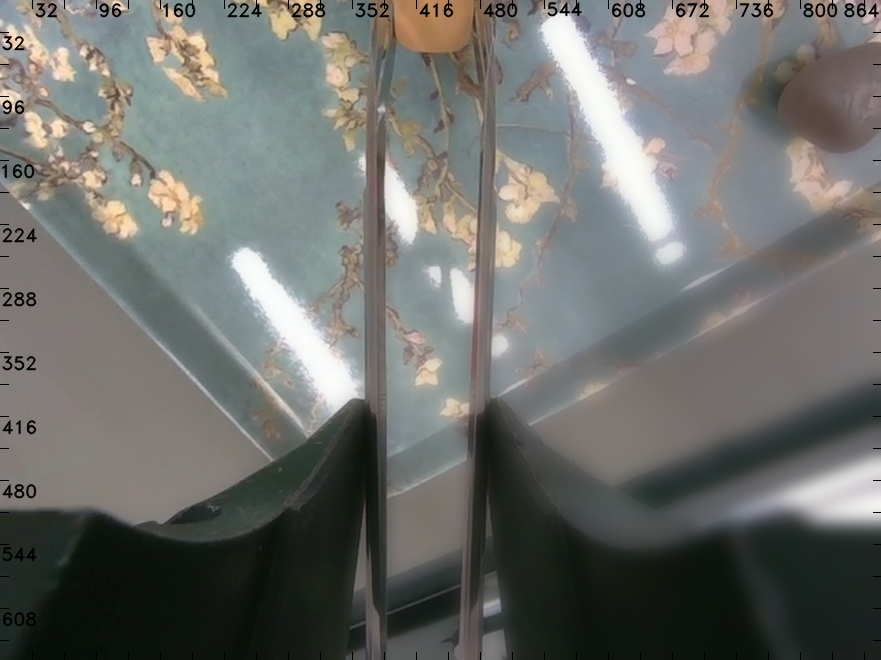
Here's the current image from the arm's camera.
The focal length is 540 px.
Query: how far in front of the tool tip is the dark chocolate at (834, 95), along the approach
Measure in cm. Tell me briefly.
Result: 8 cm more.
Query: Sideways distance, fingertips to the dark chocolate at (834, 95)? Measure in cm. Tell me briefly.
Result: Roughly 12 cm right for the dark chocolate at (834, 95).
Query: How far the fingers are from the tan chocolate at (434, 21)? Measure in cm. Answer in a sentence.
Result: The tan chocolate at (434, 21) is 11 cm away.
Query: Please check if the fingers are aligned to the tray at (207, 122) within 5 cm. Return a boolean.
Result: False
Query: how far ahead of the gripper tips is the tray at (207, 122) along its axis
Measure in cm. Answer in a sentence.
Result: I'd say 11 cm.
